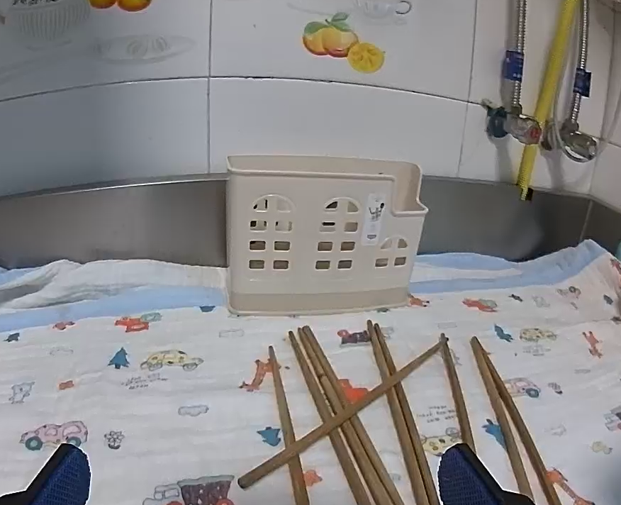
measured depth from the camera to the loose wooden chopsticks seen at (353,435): 275 millimeters
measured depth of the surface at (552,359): 388 millimeters
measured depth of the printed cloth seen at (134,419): 270 millimeters
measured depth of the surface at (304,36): 438 millimeters
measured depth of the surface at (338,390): 317 millimeters
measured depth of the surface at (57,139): 391 millimeters
